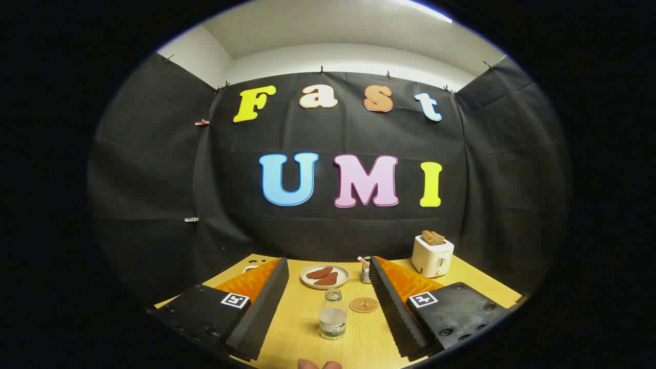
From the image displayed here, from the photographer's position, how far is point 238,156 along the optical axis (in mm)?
854

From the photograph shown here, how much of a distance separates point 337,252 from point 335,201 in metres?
0.310

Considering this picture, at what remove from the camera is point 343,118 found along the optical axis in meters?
0.874

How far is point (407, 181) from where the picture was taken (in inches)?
33.79

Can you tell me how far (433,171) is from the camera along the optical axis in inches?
34.42

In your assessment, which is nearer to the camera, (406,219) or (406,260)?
(406,260)

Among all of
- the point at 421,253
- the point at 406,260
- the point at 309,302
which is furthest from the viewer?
the point at 406,260

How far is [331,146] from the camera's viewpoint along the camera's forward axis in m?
0.858

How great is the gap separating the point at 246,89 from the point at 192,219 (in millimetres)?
1095

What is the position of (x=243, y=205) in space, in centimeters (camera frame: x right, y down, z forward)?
(-50.2, 9.3, 84.4)

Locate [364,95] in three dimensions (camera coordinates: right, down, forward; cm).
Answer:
(19.4, -69.9, 88.8)

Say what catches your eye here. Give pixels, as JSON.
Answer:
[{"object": "bench", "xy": [302, 328]}]

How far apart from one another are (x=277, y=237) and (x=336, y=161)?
55.8 cm

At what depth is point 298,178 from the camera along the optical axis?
2.769 ft

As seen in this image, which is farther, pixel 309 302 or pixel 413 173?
pixel 413 173

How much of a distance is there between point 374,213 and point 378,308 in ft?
1.764

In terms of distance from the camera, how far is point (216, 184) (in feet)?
2.813

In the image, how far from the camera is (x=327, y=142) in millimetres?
860
